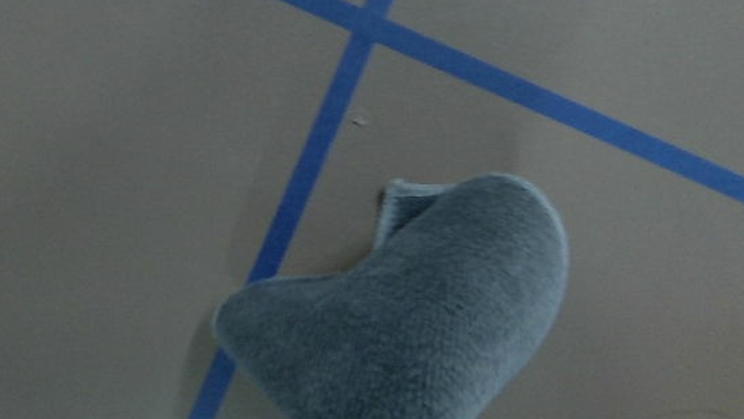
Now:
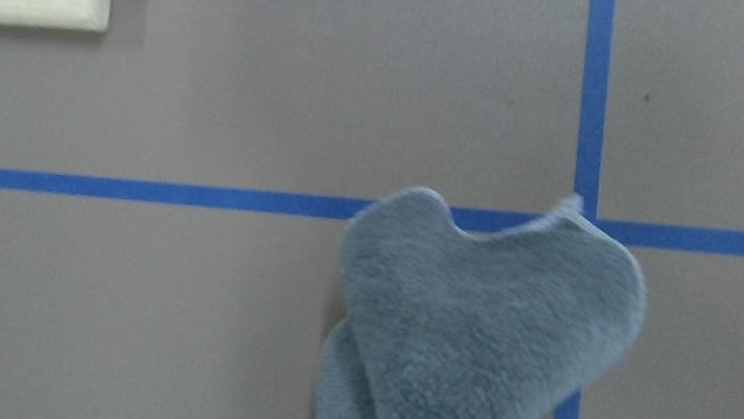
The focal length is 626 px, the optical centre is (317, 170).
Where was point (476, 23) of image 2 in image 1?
out of view
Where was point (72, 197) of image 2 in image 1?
out of view
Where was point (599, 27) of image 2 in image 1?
out of view
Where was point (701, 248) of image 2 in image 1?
[480, 71]
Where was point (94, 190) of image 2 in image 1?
out of view
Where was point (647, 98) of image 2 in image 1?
out of view
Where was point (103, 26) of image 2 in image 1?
out of view
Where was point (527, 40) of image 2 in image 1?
out of view
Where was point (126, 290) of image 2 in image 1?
out of view
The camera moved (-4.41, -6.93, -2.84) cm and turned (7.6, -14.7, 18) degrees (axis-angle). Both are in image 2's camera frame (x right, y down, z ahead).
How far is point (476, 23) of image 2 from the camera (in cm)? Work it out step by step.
Same point in image 1: out of view, so can't triangulate
Estimated depth ≈ 28.5 cm
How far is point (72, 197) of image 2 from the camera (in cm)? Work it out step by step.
Same point in image 1: out of view, so can't triangulate
Estimated depth ≈ 32.6 cm
